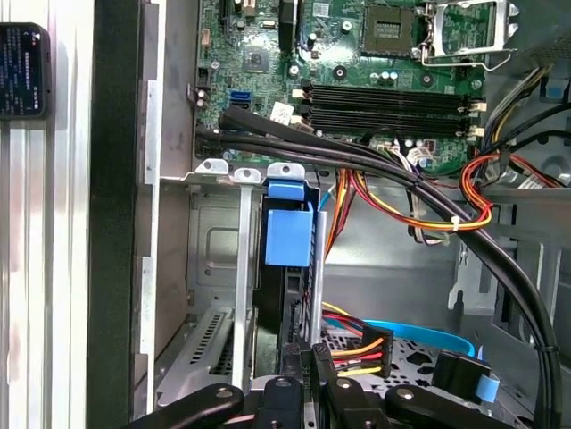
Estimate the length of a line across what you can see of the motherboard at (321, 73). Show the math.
True size: about 24.5 cm
Endpoints: (198, 58), (482, 94)
Size in the image = sqrt((482 - 198)^2 + (94 - 58)^2) = 286 px
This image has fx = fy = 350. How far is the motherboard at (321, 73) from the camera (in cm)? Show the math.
Depth = focal length * true size / size in the image = 350 * 24.5 / 286 = 30.0 cm
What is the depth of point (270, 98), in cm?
29.8
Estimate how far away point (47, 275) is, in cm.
32.2
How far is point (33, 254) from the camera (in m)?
0.32
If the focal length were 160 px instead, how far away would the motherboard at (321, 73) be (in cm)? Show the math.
Depth = focal length * true size / size in the image = 160 * 24.5 / 286 = 13.7 cm
